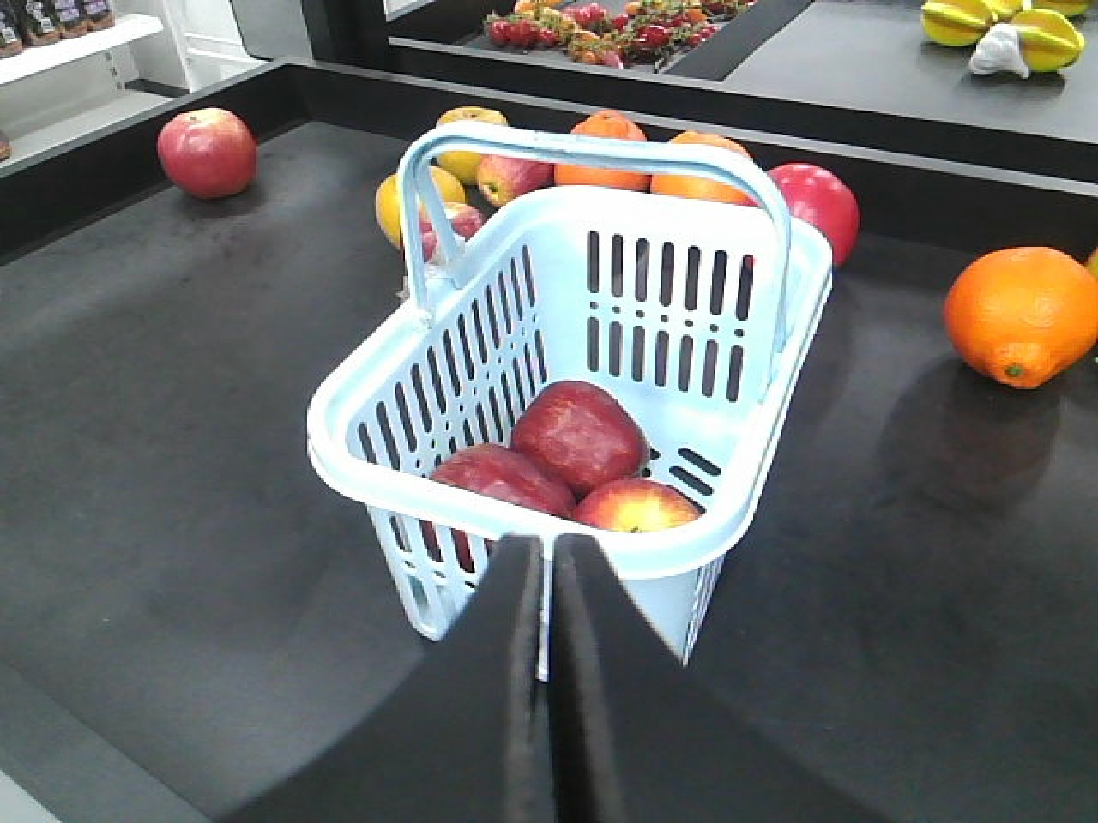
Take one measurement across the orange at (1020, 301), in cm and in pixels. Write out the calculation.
Actual size: about 9.5 cm
Edges: (1020, 247), (1020, 386)
Size in the image = 386 - 247 = 139 px
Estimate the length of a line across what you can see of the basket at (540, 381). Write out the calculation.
Actual size: about 20.1 cm
Edges: (380, 327), (770, 459)
Size in the image = sqrt((770 - 380)^2 + (459 - 327)^2) = 412 px
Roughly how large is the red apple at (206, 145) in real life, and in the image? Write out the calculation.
Actual size: about 8.8 cm
Edges: (199, 111), (217, 198)
Size in the image = sqrt((217 - 199)^2 + (198 - 111)^2) = 89 px
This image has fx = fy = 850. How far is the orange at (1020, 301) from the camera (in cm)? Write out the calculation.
Depth = focal length * actual size / size in the image = 850 * 9.5 / 139 = 58.1 cm
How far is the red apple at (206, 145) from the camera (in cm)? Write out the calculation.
Depth = focal length * actual size / size in the image = 850 * 8.8 / 89 = 84.0 cm
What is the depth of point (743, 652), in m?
0.445
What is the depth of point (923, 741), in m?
0.401
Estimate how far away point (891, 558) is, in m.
0.489
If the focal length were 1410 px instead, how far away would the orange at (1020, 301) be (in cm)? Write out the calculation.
Depth = focal length * actual size / size in the image = 1410 * 9.5 / 139 = 96.4 cm
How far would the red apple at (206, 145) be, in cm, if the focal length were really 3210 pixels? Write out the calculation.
Depth = focal length * actual size / size in the image = 3210 * 8.8 / 89 = 317.4 cm
